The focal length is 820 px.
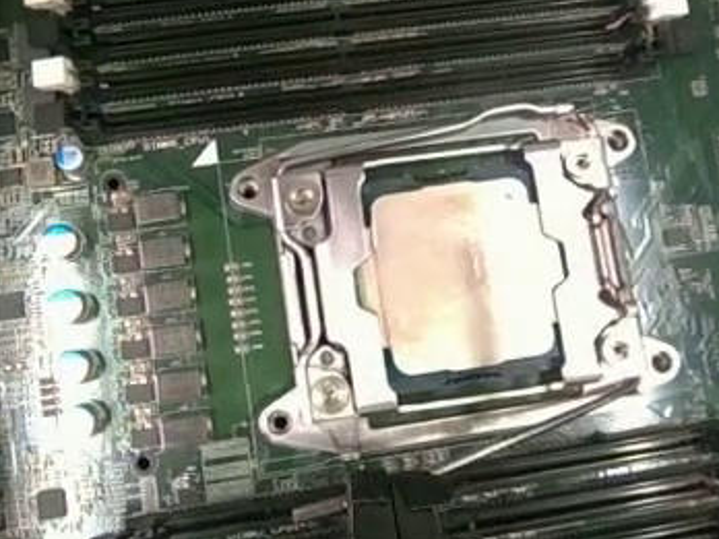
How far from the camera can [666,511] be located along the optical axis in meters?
0.198

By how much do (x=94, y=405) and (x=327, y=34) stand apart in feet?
0.345

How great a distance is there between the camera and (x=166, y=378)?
0.191 metres

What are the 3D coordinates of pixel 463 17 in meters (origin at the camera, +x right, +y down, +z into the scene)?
(0.027, -0.064, 0.205)

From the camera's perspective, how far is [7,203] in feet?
0.630

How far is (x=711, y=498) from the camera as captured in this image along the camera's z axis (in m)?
0.199

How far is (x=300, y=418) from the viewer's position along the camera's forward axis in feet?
0.635

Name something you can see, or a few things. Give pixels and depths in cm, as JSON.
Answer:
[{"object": "silver cpu cover", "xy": [315, 292], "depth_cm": 19.3}]

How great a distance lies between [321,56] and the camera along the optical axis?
20.0 centimetres

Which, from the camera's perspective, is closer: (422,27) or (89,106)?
(89,106)

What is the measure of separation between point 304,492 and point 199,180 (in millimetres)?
77

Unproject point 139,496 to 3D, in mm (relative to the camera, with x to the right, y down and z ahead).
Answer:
(-50, 52, 190)

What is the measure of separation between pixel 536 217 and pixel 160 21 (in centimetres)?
10.4

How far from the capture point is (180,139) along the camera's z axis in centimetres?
19.7

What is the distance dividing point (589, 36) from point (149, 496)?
0.155 m

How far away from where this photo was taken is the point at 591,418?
200 millimetres
